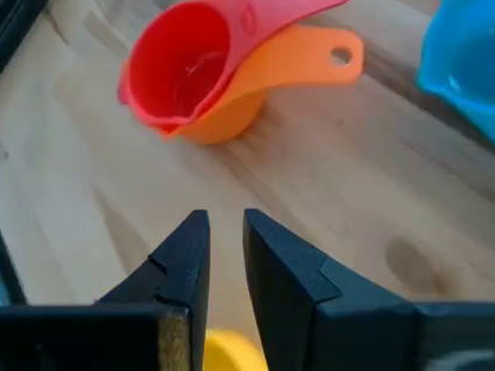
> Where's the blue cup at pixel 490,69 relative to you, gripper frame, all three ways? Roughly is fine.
Right 5 inches; up 1 inch; forward 4 inches
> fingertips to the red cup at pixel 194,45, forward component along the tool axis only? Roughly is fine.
7 inches
